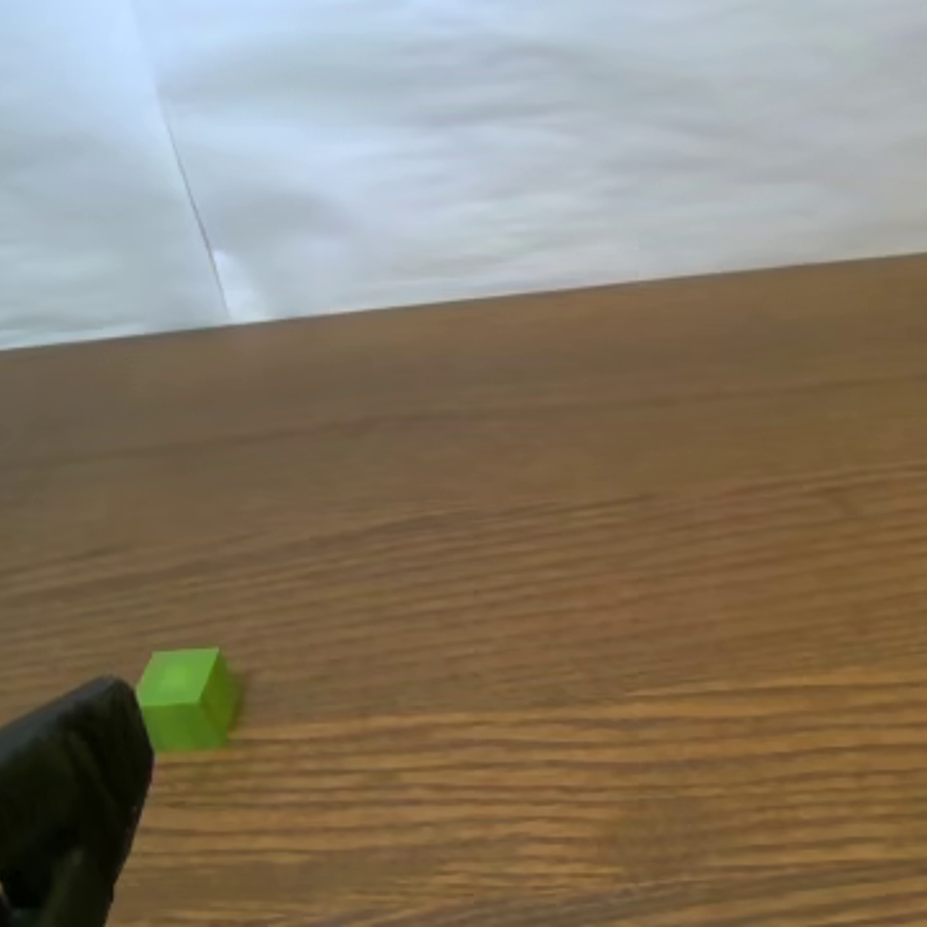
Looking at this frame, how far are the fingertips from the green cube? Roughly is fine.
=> 25 cm
